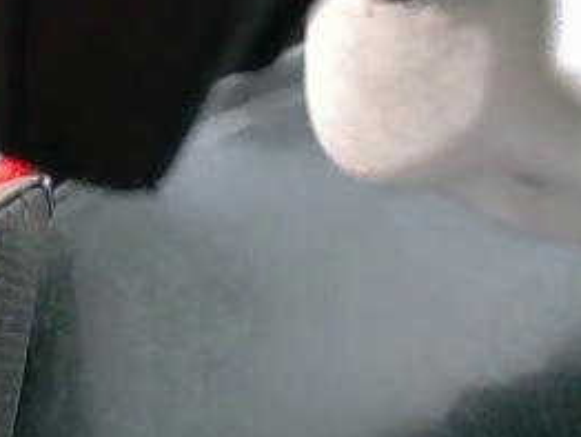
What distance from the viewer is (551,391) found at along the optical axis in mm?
91

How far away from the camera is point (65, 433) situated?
0.305 ft

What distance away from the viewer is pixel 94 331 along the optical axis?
0.099m

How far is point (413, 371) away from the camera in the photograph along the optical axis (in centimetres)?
9.3

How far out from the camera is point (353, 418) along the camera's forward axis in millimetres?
92

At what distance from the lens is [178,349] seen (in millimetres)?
97

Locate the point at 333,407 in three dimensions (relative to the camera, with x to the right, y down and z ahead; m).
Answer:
(0.004, 0.019, 0.093)

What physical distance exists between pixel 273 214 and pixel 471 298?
0.025m

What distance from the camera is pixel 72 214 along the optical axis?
0.360ft

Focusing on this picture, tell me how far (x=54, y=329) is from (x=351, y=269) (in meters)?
0.034

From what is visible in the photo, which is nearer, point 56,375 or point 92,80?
point 92,80

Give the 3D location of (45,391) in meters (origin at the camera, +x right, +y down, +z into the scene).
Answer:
(-0.027, 0.019, 0.096)

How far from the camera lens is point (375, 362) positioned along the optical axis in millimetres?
94

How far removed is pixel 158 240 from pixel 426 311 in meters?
0.032

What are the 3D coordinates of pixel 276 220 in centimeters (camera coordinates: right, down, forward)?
(-0.2, 0.0, 10.4)

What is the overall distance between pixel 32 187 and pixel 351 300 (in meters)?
0.036

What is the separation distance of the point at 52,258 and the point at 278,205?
2.8 cm

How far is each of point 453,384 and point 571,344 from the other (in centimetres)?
1.3

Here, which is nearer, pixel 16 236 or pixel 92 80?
pixel 92 80

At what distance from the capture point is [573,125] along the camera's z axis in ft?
0.174
